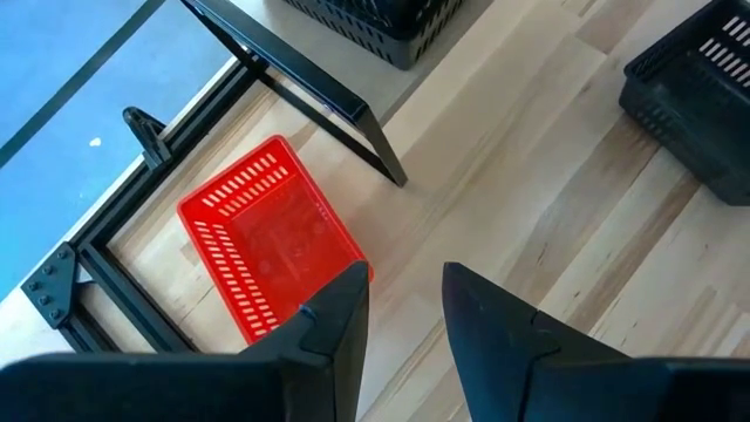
Which way should I jog the tool to line it up with the red basket seen at (268,239), left or right? -> left
Would the gripper still be short of the red basket seen at (268,239) after advancing 30 cm in the direction it points? -> no
